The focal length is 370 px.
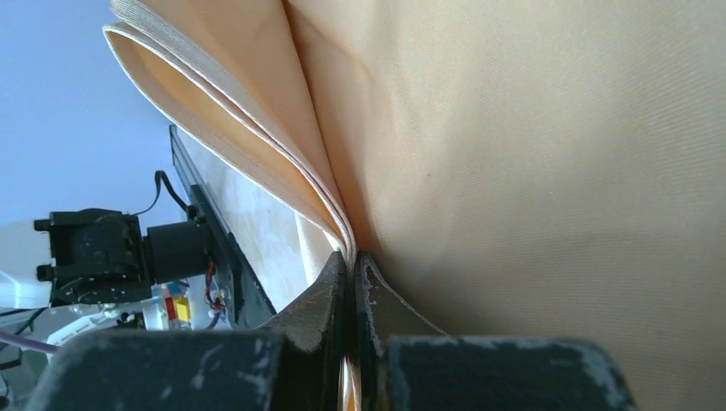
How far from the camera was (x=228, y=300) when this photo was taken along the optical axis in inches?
14.94

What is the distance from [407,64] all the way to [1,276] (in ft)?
1.191

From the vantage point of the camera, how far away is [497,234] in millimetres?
96

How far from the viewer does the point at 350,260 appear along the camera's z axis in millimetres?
131

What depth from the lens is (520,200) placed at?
8.9 centimetres

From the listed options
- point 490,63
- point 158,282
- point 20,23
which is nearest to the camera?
point 490,63

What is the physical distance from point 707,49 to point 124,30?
0.147m

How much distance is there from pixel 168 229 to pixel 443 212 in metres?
0.364

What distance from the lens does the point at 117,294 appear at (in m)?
0.350

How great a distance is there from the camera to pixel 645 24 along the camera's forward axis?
0.206 feet

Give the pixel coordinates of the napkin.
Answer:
(531, 171)

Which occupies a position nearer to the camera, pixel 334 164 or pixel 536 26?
pixel 536 26

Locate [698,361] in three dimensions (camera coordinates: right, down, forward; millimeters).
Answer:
(59, 27, 64)

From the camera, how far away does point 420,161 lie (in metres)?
0.115

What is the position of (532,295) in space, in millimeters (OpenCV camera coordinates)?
(41, 21, 90)

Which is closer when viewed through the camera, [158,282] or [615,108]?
[615,108]

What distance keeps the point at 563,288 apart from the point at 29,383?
3.161 feet

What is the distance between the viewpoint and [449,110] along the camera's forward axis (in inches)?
4.03
